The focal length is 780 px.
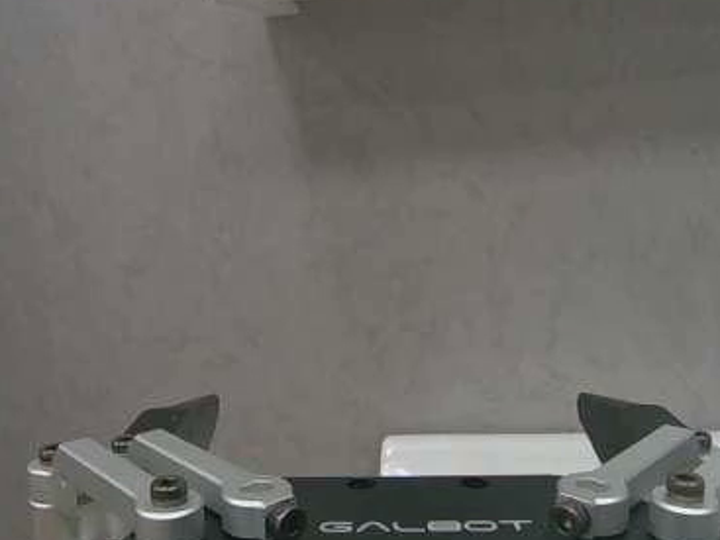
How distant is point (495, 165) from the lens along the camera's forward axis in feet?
1.962

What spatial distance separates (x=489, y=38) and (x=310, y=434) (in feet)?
1.175

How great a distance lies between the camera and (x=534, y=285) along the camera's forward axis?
61.7 centimetres

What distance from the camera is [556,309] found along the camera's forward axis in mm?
620

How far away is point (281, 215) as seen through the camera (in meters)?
0.628

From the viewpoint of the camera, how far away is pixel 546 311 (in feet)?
2.038

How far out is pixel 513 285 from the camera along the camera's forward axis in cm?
61.9

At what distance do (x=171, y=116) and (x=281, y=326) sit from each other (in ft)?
0.636

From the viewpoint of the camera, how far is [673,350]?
61.8cm

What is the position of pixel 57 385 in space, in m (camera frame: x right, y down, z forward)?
(-0.269, 0.102, 0.692)

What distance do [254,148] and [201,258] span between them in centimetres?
10.3

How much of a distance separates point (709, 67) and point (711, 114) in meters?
0.035

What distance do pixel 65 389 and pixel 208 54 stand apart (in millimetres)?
323

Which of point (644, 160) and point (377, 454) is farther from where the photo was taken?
point (377, 454)

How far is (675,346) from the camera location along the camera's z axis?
617 mm

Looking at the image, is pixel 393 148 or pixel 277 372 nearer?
pixel 393 148

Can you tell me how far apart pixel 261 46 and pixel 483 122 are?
18.3 cm

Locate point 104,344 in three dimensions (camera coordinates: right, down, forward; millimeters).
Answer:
(-222, 64, 676)

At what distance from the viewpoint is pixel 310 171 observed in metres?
0.616

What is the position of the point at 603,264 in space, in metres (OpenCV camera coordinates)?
(0.191, -0.005, 0.608)
